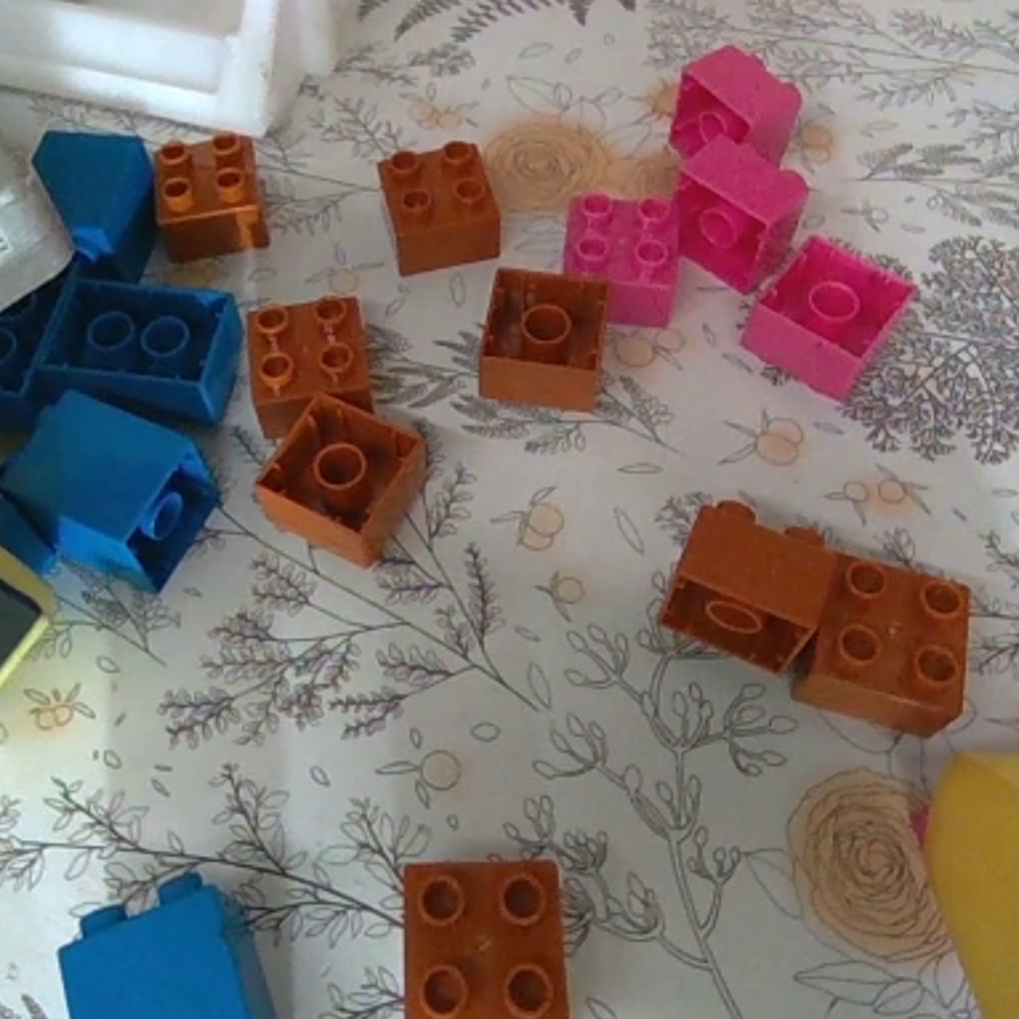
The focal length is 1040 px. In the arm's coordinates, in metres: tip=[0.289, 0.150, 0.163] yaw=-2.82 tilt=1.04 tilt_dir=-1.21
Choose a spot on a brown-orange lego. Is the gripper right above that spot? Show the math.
Brown-orange lego: pixel (485, 924)
Where the gripper would land: (459, 977)
Error right in the image ~ 0.006 m
Error up in the image ~ 0.009 m
Image right, in the arm's axes = (cos(yaw), sin(yaw)) = (cos(-2.82), sin(-2.82)) = (-0.949, -0.316)
Image up, in the arm's axes = (-sin(yaw), cos(yaw)) = (0.316, -0.949)
Move = error right * image right + error up * image up = 0.006 * (-0.949, -0.316) + 0.009 * (0.316, -0.949) = (-0.003, -0.010) m
Target = tip + move = (0.289, 0.150) + (-0.003, -0.010) = (0.286, 0.140) m
Length of the move = sqrt((-0.003)**2 + (-0.010)**2) = 0.010 m
Lined up (within 0.02 m)? 0.010 < 0.02, so yes
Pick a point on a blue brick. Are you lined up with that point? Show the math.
Blue brick: pixel (113, 485)
Where the gripper would land: (459, 977)
Error right in the image ~ -0.078 m
Error up in the image ~ 0.105 m
Image right, in the arm's axes = (cos(yaw), sin(yaw)) = (cos(-2.82), sin(-2.82)) = (-0.949, -0.316)
Image up, in the arm's axes = (-sin(yaw), cos(yaw)) = (0.316, -0.949)
Move = error right * image right + error up * image up = -0.078 * (-0.949, -0.316) + 0.105 * (0.316, -0.949) = (0.107, -0.075) m
Target = tip + move = (0.289, 0.150) + (0.107, -0.075) = (0.396, 0.075) m
Length of the move = sqrt(0.107**2 + (-0.075)**2) = 0.131 m
Lined up (within 0.02 m)? 0.131 >= 0.02, so no
